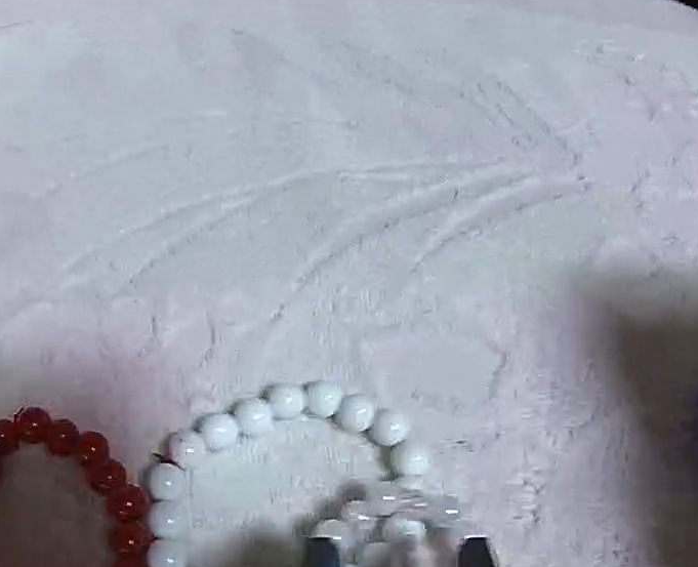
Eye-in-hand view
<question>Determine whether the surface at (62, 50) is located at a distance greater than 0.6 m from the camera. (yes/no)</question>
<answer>no</answer>
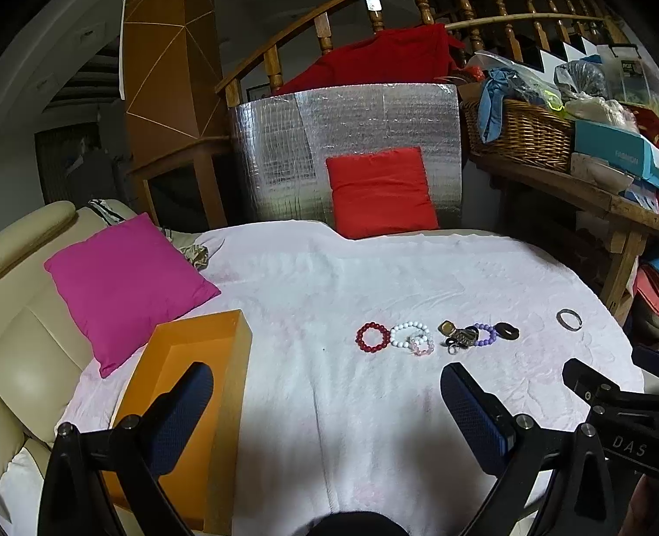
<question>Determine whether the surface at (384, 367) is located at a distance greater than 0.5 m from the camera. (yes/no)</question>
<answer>no</answer>
